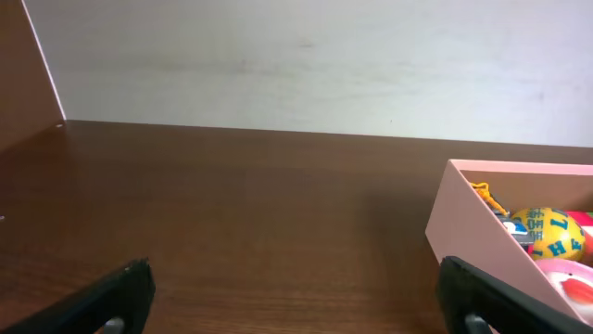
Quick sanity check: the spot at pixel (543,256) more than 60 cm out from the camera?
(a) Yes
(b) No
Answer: b
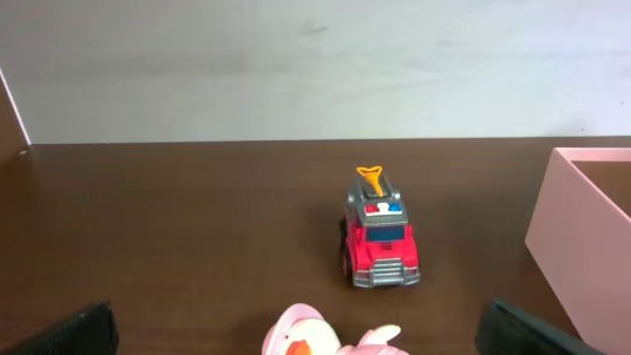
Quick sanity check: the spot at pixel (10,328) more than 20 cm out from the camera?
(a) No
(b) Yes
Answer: b
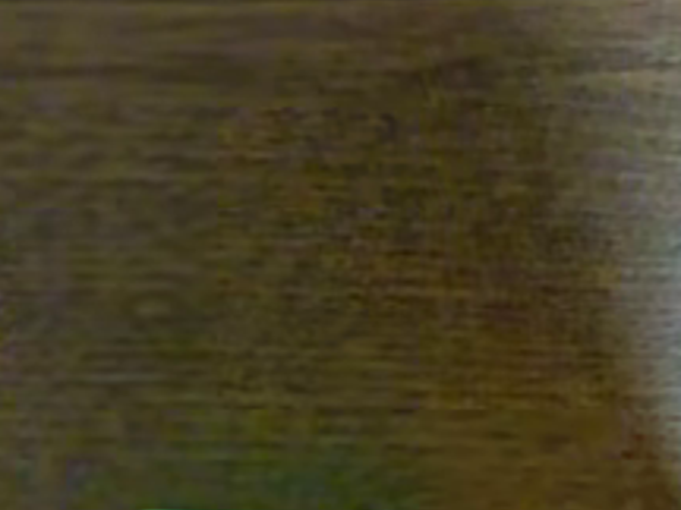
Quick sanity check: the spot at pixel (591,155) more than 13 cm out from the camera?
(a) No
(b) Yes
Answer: a
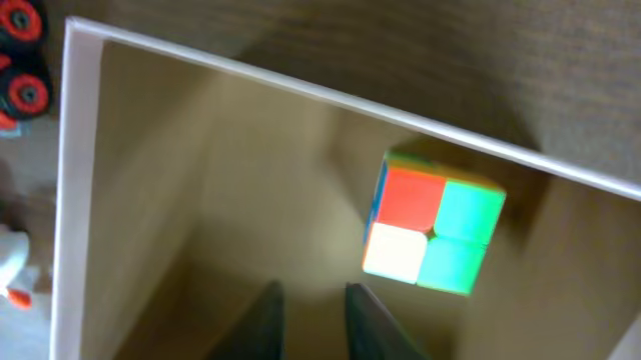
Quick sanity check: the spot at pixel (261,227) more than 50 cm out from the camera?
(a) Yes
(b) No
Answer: b
